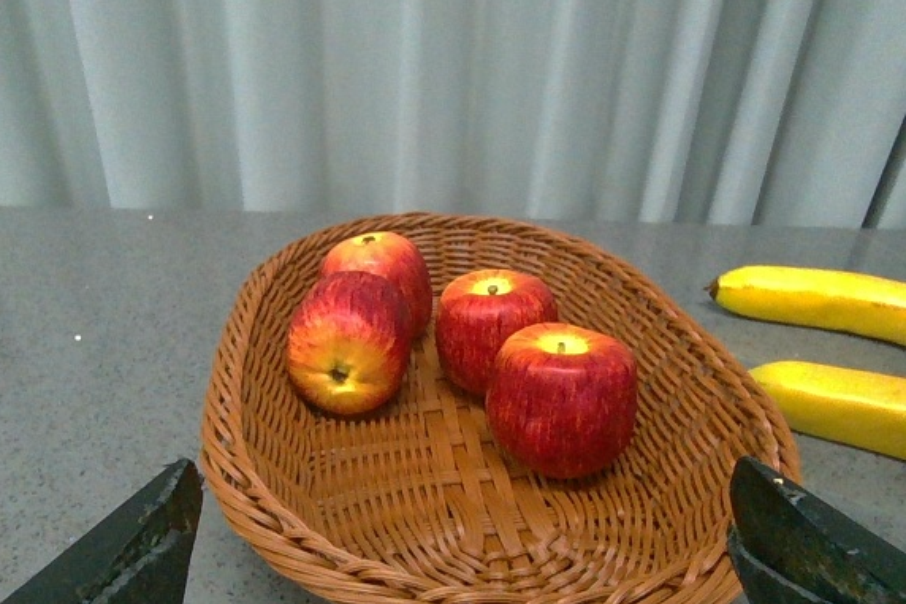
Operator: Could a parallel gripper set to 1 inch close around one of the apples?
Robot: No
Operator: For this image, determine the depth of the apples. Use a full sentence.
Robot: In this image, the depth of the apples is roughly 10.7 inches.
